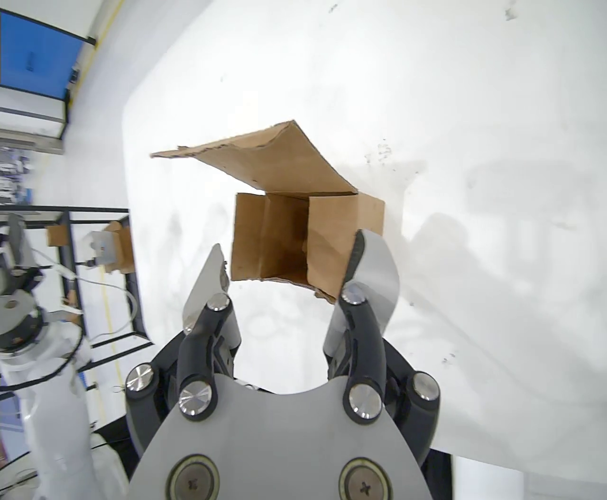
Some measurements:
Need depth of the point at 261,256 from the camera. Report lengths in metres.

0.208

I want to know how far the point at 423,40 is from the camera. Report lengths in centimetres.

18.3

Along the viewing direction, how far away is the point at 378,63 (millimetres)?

208

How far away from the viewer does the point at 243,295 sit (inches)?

13.4

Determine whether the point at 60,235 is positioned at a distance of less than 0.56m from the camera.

No.

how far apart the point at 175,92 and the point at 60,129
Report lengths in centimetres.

413.5

